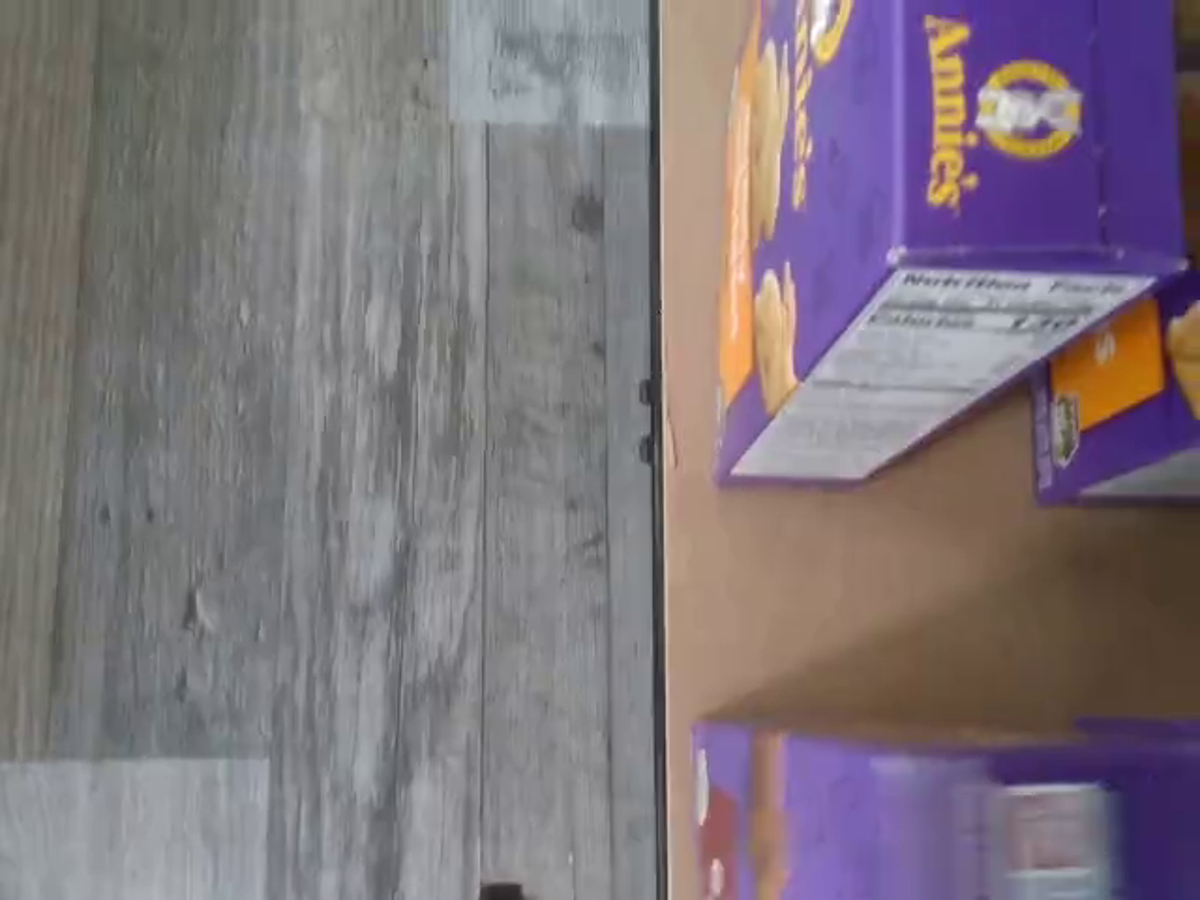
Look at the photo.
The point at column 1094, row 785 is 20.2 centimetres above the shelf.
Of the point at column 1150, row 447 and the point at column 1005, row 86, the point at column 1005, row 86 is higher.
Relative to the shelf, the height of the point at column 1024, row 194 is 20.2 centimetres.
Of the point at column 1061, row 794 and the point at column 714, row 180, the point at column 1061, row 794 is higher.
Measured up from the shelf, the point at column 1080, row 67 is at 20.2 centimetres.
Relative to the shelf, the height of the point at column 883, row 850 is 19.8 centimetres.
